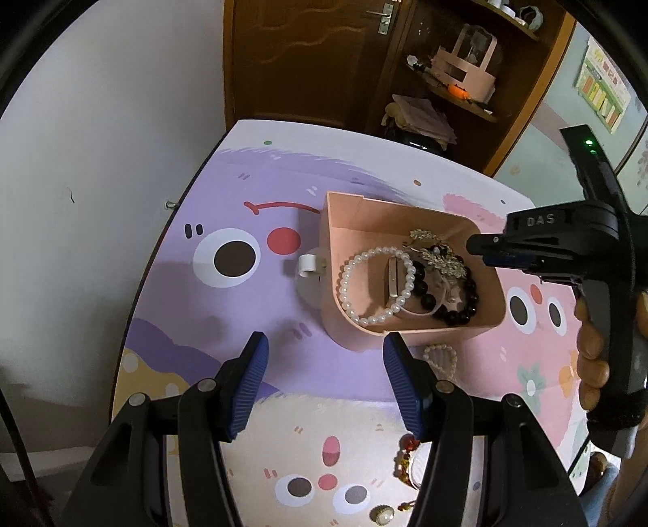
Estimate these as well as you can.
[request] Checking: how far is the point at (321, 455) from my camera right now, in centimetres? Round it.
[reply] 15 centimetres
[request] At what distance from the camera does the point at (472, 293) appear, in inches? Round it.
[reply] 9 inches
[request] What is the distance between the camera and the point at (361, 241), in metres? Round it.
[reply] 0.25 metres
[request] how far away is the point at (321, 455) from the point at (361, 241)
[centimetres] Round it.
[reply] 20 centimetres
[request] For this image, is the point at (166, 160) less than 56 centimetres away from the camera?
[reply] Nope
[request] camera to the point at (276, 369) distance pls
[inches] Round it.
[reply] 7 inches
